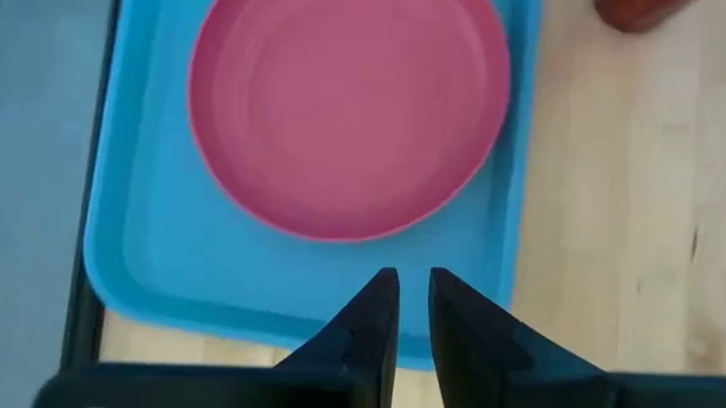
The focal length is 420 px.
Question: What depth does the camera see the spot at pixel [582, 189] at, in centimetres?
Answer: ~31.4 cm

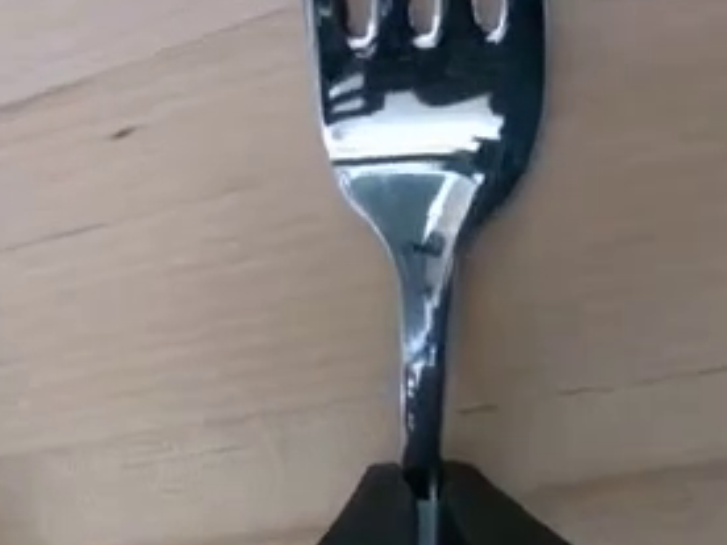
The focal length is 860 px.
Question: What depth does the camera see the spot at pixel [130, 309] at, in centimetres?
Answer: ~10.7 cm

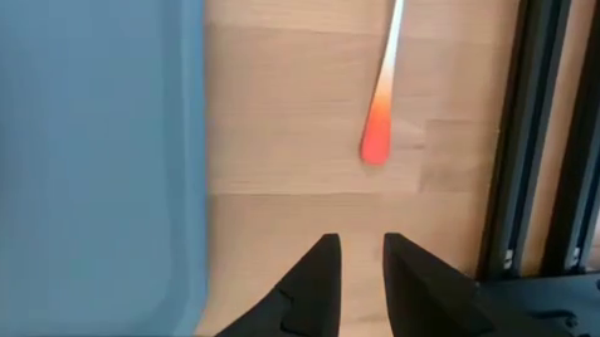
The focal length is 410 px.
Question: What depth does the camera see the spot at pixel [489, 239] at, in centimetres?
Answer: ~26.7 cm

